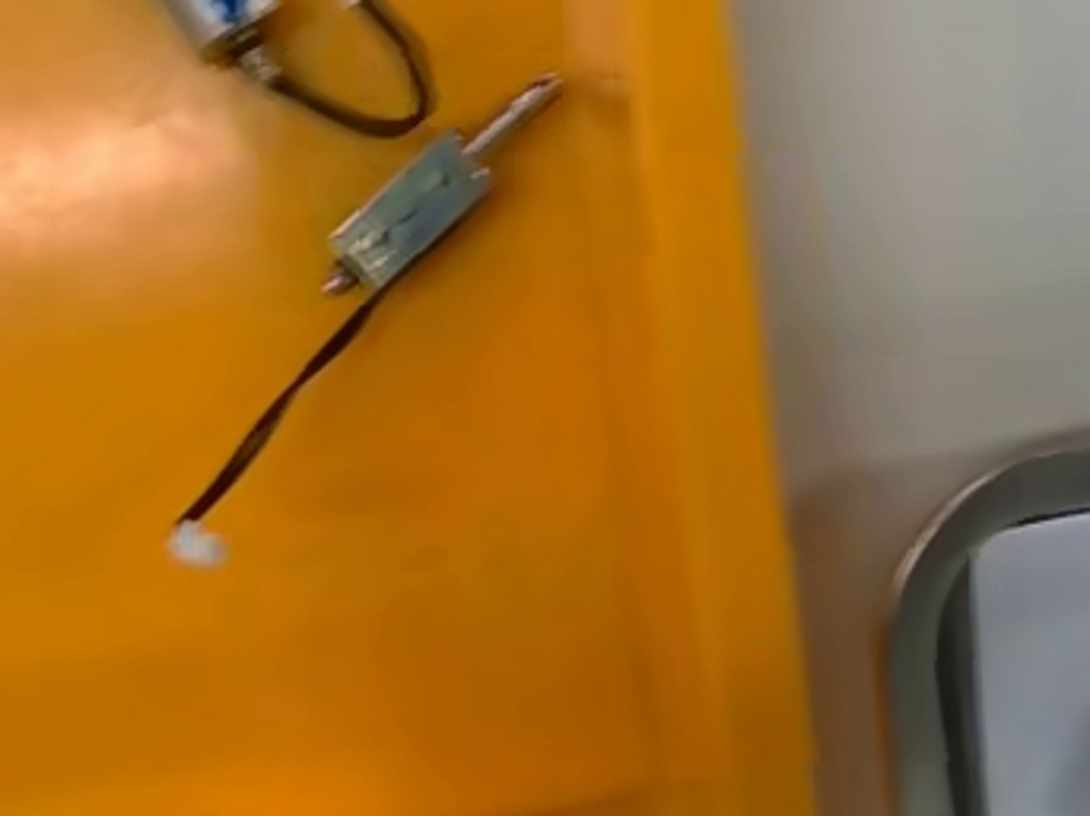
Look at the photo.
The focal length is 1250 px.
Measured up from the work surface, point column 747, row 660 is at 68 mm.
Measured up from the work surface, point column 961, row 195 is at 0 mm.
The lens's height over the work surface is 259 mm.
